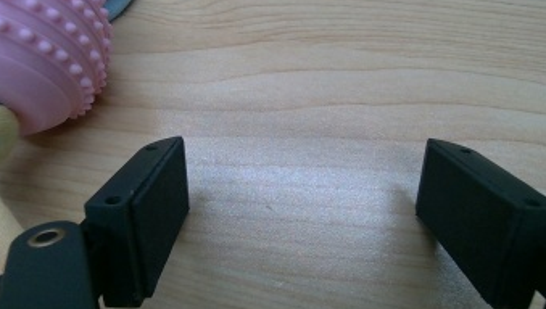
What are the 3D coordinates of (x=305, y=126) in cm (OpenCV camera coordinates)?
(1.1, -0.9, 11.5)

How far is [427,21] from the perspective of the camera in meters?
0.138

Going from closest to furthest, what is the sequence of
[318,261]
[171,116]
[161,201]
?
[161,201]
[318,261]
[171,116]

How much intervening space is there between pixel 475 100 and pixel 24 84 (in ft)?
0.443

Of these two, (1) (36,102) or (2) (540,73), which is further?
(2) (540,73)

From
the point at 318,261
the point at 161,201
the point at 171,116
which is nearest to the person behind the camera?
the point at 161,201

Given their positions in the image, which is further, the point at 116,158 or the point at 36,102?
the point at 116,158

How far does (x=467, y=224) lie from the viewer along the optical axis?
0.071 metres

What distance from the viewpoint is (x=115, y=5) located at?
135 mm

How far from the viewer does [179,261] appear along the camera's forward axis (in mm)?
96

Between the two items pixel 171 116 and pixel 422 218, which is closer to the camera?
pixel 422 218

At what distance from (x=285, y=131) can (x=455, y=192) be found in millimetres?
55

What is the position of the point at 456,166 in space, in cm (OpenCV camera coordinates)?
(3.9, 0.3, 7.5)

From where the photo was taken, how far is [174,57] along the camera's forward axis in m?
0.130

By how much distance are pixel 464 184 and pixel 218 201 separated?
0.065 metres

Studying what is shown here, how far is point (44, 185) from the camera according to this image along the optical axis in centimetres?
10.6

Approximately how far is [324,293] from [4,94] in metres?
0.093

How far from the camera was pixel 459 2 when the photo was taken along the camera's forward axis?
0.470 feet

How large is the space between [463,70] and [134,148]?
0.118 m

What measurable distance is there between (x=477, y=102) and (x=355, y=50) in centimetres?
4.6

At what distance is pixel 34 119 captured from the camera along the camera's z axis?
93mm

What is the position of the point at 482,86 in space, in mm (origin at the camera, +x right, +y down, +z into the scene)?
(74, -24, 123)

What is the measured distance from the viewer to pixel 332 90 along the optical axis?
122 mm
